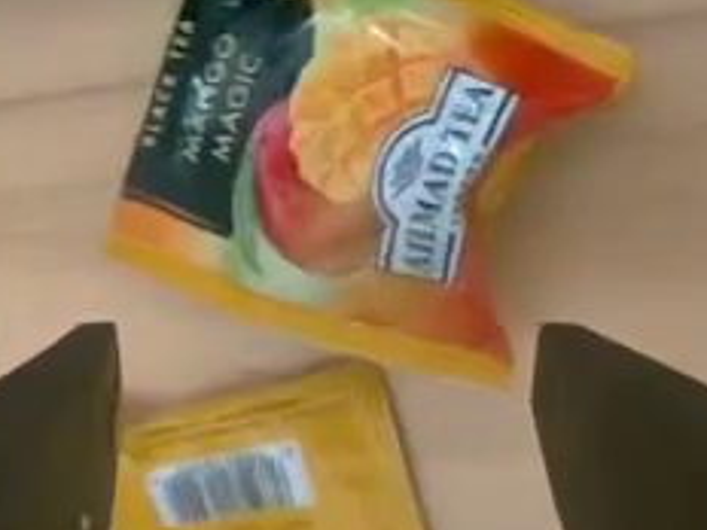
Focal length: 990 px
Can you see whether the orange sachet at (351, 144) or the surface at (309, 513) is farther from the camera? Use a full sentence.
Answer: Measured from the camera, the farther of the orange sachet at (351, 144) and the surface at (309, 513) is the surface at (309, 513).
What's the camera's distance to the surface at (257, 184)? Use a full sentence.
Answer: From the lens, the surface at (257, 184) is about 165 mm away.
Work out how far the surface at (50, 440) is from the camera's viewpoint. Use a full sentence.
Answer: From the lens, the surface at (50, 440) is about 75 mm away.
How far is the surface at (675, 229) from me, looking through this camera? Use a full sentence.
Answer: The surface at (675, 229) lies at roughly 158 mm from the camera.
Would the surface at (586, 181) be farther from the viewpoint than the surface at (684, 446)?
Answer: Yes
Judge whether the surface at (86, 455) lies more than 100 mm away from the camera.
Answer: No
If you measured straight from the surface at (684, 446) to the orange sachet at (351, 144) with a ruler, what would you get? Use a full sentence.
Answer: distance from the surface at (684, 446) to the orange sachet at (351, 144) is roughly 85 mm
